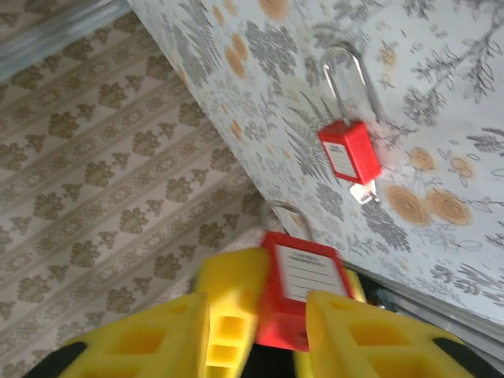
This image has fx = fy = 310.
### Comparing closeness to the camera, which of these claims is a mistake: the metal shackle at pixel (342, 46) is nearer or the padlock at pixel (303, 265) is nearer?
the metal shackle is nearer

### If a marble started at the metal shackle and rolled straight toward the right edge of the photo, would it cross the photo's centre line?
no

### Suppose the image is mirrored across its vertical midline. Is the metal shackle then right or left of centre?
left

### In a NumPy image array indexed as img[row, col] with row 0 at the top, is the row index of the metal shackle smaller than that of the padlock?
yes

